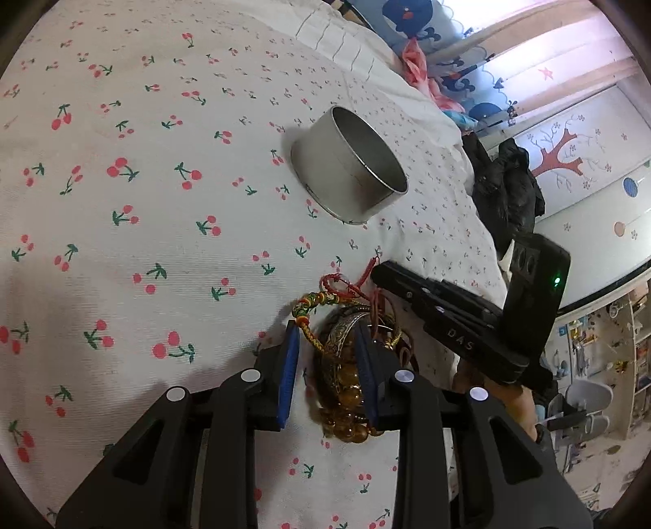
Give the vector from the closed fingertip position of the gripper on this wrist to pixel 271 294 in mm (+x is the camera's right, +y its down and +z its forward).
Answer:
(-27, -20, -4)

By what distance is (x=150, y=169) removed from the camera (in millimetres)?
95

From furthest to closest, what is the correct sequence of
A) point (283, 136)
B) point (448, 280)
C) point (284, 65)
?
1. point (448, 280)
2. point (284, 65)
3. point (283, 136)

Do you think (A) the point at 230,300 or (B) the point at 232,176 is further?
(B) the point at 232,176

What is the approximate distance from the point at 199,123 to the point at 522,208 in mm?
1055

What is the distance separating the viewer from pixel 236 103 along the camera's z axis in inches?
6.08

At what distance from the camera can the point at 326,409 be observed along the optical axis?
0.391 ft

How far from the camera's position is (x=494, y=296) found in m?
0.473

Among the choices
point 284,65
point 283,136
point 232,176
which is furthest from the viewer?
point 284,65

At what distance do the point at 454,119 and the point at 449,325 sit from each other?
1.104 metres

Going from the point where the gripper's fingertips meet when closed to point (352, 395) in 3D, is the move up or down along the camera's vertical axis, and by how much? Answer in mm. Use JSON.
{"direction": "down", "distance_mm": 29}

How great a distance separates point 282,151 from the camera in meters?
0.178

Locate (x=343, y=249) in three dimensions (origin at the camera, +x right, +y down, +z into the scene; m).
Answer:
(0.015, -0.012, 0.183)

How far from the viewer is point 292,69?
0.247 m

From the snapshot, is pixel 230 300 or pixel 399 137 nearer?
pixel 230 300

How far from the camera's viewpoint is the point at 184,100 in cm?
11.8

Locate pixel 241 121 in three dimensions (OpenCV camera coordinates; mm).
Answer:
(-58, -103, 152)

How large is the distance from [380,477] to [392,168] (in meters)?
0.258

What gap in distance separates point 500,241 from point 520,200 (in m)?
0.203

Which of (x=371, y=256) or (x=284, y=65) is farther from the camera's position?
(x=284, y=65)

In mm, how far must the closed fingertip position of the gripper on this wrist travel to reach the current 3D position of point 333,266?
52

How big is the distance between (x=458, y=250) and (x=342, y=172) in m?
0.291

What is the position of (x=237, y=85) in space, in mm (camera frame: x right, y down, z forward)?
(-73, -152, 163)

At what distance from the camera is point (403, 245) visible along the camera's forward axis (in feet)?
0.823

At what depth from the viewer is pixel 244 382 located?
0.249 feet

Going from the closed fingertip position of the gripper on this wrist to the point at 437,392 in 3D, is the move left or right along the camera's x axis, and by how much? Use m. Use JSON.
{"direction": "right", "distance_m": 0.039}

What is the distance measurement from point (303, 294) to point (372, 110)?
385 mm
